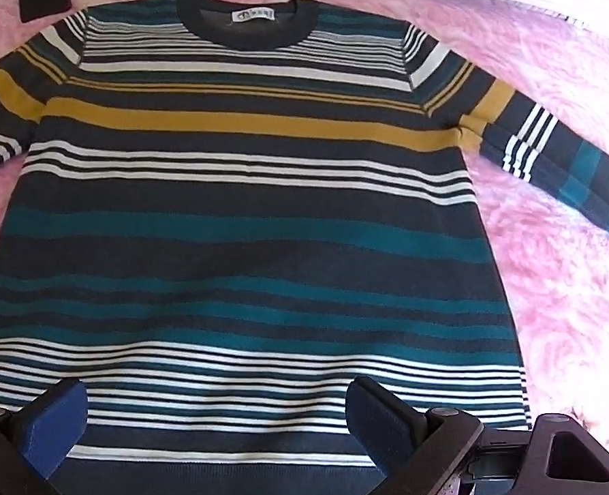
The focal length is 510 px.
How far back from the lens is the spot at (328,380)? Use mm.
332
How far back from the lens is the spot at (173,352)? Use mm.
327
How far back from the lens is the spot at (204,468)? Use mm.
290
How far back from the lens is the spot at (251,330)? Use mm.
347
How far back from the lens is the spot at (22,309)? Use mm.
333
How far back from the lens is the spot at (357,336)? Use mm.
355
